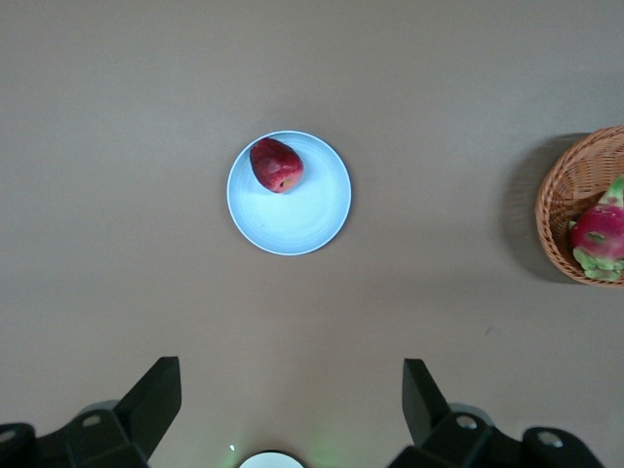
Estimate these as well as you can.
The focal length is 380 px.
Operator: Is it a mistake to think the blue plate located at (297,215) is larger in real life than the apple?
(a) no
(b) yes
Robot: (a)
Operator: If the apple and the blue plate located at (297,215) were each laid flat in a case, which would need the longer case, the blue plate located at (297,215) or the apple?
(a) the blue plate
(b) the apple
Robot: (a)
